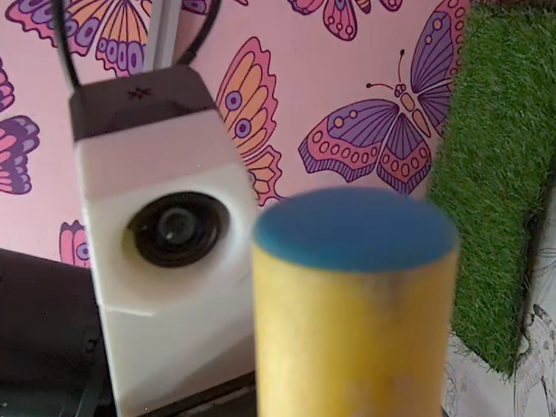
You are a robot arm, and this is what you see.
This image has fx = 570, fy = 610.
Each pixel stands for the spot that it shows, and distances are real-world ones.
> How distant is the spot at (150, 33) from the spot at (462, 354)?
48.4cm.
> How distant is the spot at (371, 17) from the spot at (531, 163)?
27.8cm.
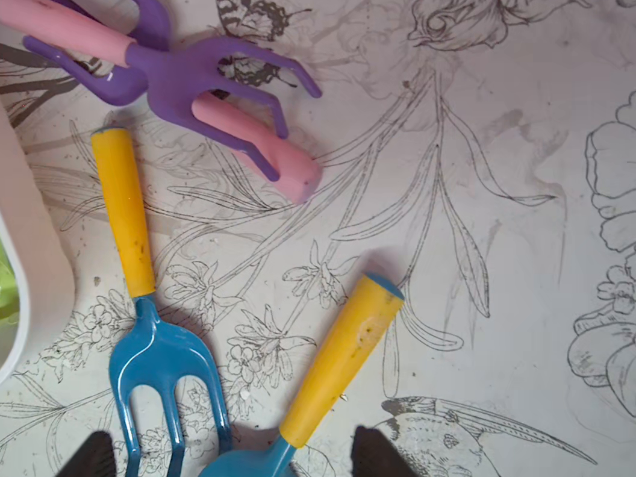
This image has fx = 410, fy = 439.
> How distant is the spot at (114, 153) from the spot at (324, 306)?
15.6cm.
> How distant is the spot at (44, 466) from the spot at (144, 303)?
13.7cm.
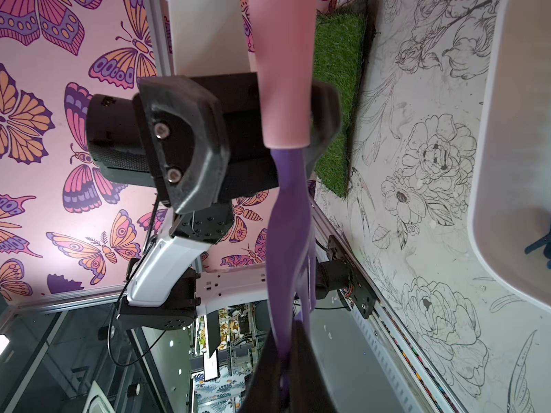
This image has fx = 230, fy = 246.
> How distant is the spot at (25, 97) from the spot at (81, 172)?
17.5cm.
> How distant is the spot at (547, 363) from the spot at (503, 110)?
22.4cm.
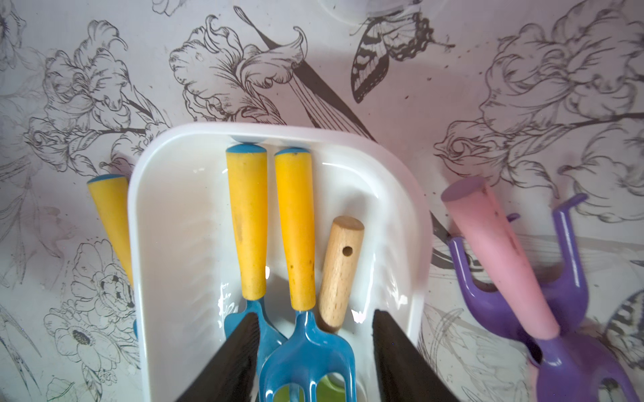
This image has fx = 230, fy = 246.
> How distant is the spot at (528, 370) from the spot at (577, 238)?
10.0cm.
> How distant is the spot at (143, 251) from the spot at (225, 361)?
10.1cm.
